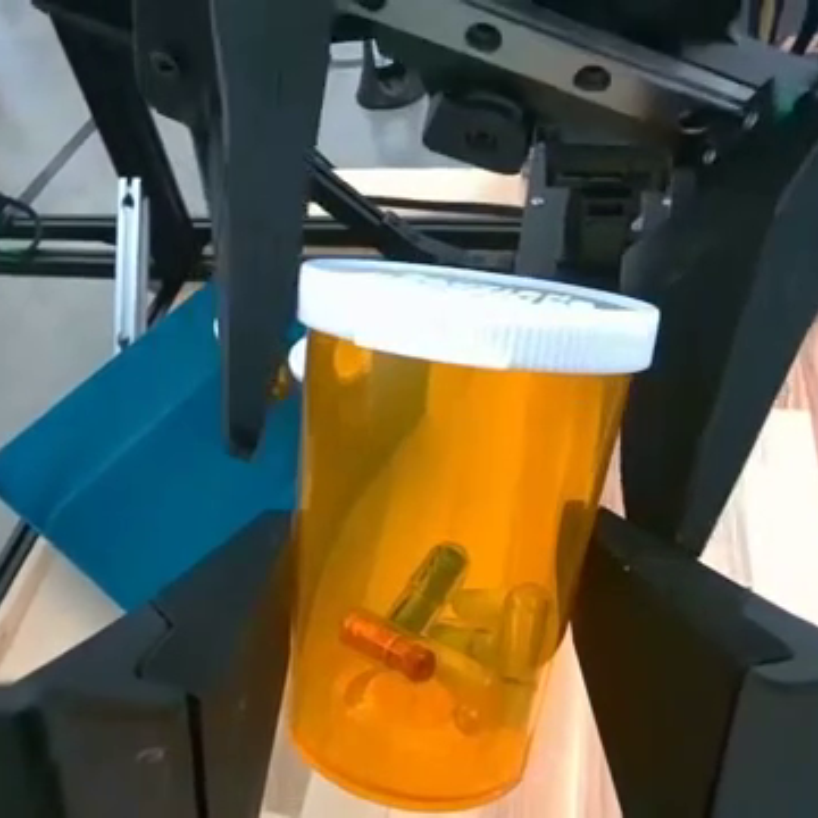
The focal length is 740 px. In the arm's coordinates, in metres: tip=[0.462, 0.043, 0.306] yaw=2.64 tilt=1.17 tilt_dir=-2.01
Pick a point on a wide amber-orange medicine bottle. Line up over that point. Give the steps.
Wide amber-orange medicine bottle: at (453, 566)
Where the gripper would land: (417, 534)
Error right in the image ≈ 0.004 m
Error up in the image ≈ -0.016 m
Image right, in the arm's axes = (cos(yaw), sin(yaw)) = (cos(2.64), sin(2.64)) = (-0.877, 0.481)
Image up, in the arm's axes = (-sin(yaw), cos(yaw)) = (-0.481, -0.877)
Move = error right · image right + error up · image up = 0.004 · (-0.877, 0.481) + (-0.016) · (-0.481, -0.877) = (0.004, 0.016) m
Goal = tip + move = (0.462, 0.043) + (0.004, 0.016) = (0.466, 0.059) m
Length of the move = √(0.004² + 0.016²) = 0.016 m
Lined up before the move (within 0.02 m)? 0.016 < 0.02, so yes
